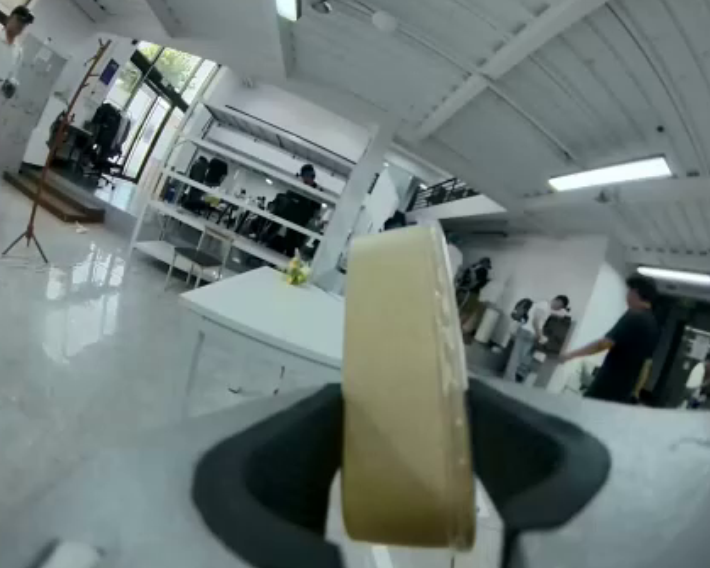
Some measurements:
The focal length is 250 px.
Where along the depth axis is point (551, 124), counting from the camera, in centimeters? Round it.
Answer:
166 centimeters
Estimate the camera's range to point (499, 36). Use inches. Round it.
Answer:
44 inches
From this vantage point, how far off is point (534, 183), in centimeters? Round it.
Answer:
278 centimeters
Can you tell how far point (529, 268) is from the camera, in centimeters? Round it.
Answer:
408 centimeters
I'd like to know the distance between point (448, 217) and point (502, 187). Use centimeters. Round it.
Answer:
206 centimeters
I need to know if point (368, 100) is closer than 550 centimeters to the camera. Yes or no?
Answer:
yes
